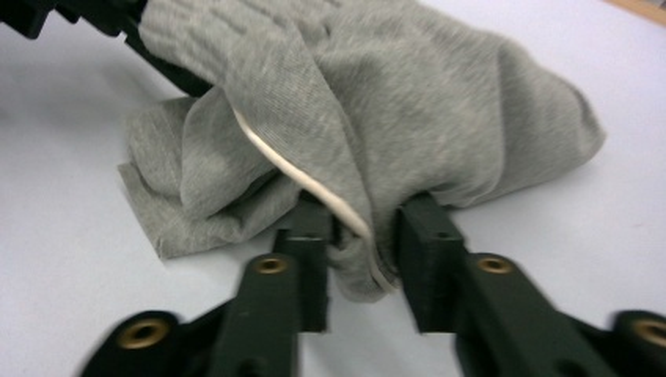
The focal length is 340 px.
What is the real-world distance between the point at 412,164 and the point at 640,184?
7.09 inches

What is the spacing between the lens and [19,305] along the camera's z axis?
0.436 ft

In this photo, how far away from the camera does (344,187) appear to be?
3.55 inches

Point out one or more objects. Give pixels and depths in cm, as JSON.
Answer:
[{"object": "grey cloth", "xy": [409, 118], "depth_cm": 9.1}]

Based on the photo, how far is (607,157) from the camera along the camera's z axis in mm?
200

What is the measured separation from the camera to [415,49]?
0.093m

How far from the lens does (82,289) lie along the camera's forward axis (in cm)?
13.8

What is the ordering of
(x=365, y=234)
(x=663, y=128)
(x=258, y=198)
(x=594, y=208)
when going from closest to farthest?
(x=365, y=234)
(x=258, y=198)
(x=594, y=208)
(x=663, y=128)

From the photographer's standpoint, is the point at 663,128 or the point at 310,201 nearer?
the point at 310,201

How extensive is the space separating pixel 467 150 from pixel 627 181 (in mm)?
162

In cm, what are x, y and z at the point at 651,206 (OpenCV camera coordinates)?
(17.0, 1.0, 18.1)

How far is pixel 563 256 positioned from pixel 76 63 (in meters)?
0.301

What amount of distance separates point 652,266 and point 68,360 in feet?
0.826

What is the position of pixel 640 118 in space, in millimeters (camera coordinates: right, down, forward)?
(201, -45, 221)

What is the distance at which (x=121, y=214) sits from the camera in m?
0.158

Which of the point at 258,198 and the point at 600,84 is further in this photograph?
the point at 600,84

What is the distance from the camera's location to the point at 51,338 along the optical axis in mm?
127

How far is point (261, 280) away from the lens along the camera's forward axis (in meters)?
0.065
